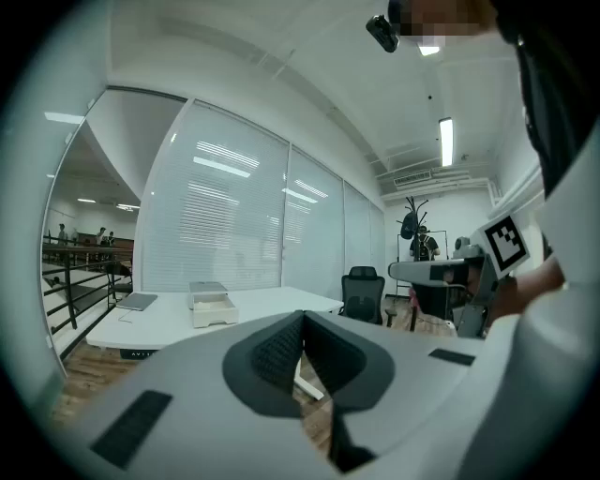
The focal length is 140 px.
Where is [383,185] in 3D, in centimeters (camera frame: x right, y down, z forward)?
(245.2, -160.9, 363.8)

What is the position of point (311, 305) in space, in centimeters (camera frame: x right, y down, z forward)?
(6.9, 39.1, 79.9)

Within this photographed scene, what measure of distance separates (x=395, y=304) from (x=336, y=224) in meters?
2.562

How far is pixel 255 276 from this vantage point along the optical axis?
110.1 cm

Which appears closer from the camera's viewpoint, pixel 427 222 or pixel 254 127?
pixel 254 127

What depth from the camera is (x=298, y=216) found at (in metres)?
1.458

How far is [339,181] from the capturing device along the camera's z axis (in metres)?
2.096

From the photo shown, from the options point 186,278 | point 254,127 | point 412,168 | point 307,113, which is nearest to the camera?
point 186,278

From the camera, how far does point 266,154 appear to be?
123.7 cm

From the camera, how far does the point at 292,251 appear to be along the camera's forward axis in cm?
137.3

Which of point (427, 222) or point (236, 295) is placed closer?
point (236, 295)

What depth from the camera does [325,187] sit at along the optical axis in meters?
1.825

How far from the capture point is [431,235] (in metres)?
2.761

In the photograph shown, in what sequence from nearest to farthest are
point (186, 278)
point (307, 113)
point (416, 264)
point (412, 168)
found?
1. point (416, 264)
2. point (186, 278)
3. point (307, 113)
4. point (412, 168)

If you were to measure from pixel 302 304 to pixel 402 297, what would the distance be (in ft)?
11.646

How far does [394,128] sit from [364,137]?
0.646m

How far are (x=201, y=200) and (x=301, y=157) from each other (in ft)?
4.039

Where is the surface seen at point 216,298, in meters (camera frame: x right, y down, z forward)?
(-0.431, 0.301, 0.631)

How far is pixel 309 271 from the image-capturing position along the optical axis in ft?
4.963

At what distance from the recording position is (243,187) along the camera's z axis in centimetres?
107.5

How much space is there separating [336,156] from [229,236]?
2092 millimetres

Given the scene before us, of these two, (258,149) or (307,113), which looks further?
(307,113)

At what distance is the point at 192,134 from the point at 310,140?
4.793 feet
